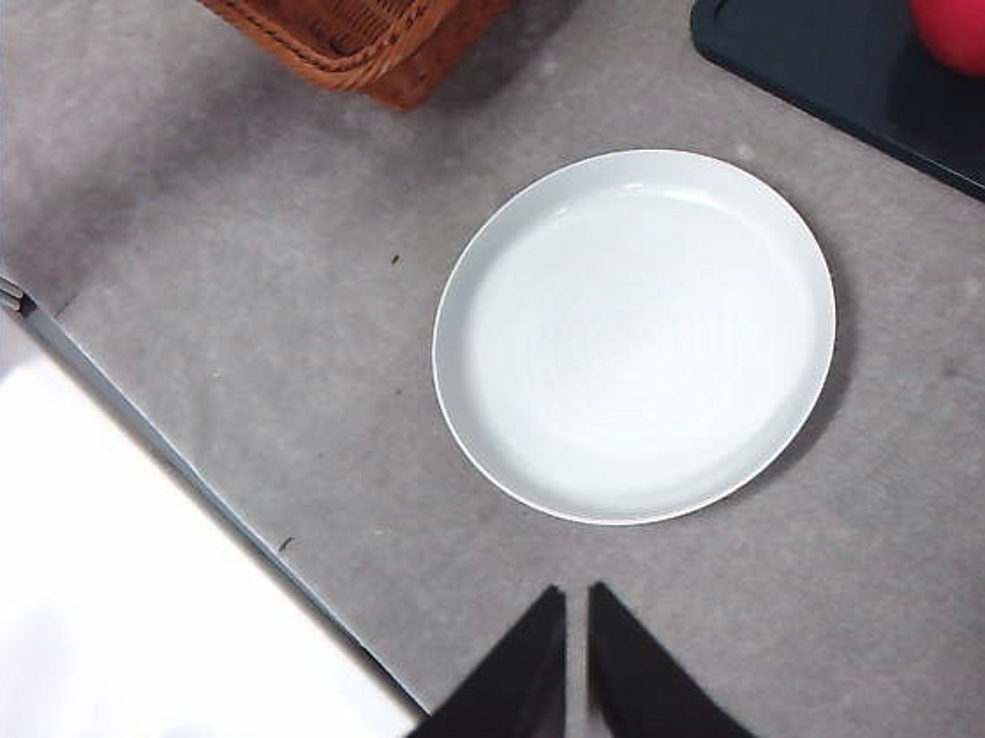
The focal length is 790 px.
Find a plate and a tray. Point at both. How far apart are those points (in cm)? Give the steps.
Plate: pixel (633, 337), depth ≈ 37.5 cm
Tray: pixel (841, 80), depth ≈ 39.1 cm
Offset in the image plane ≈ 16.3 cm
Depth offset = 39.1 - 37.5 = 1.6 cm
Straight-line distance = √(offset in the image plane² + depth offset²) = √(16.3² + 1.6²) = 16.4 cm
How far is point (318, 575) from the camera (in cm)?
38.1
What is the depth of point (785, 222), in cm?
36.2
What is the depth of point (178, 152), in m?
0.491
